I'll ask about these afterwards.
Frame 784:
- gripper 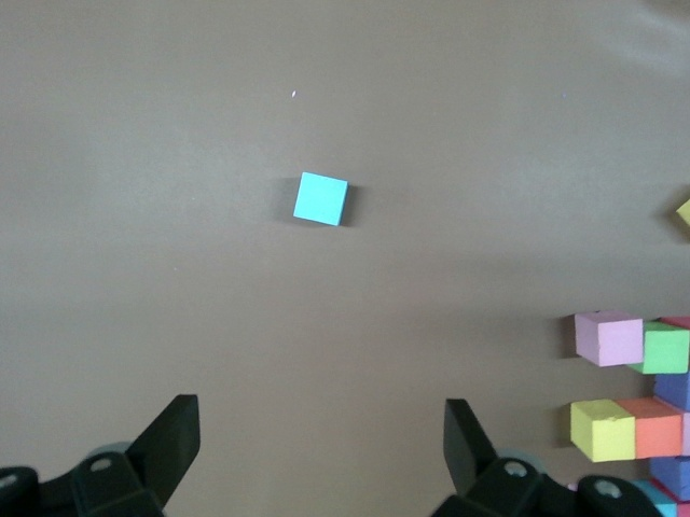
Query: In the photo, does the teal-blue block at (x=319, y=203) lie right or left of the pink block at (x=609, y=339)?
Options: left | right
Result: left
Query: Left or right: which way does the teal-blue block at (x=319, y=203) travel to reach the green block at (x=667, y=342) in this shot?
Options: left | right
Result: right
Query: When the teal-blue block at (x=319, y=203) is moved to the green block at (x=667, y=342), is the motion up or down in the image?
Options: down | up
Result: down
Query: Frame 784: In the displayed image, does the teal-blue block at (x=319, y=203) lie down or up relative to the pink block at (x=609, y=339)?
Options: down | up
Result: up
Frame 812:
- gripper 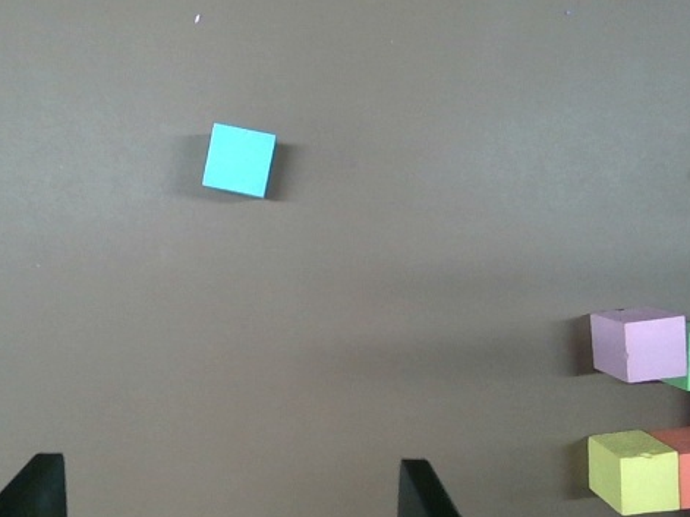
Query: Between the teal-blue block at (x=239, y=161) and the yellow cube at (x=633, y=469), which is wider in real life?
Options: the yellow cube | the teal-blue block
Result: the yellow cube
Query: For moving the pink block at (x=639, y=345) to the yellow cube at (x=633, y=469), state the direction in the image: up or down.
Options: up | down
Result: down
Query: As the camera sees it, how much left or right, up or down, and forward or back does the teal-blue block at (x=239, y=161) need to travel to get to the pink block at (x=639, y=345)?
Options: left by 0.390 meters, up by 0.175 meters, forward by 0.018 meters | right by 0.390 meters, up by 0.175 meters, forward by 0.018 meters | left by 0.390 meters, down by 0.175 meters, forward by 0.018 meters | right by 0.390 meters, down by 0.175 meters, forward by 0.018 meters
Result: right by 0.390 meters, down by 0.175 meters, forward by 0.018 meters
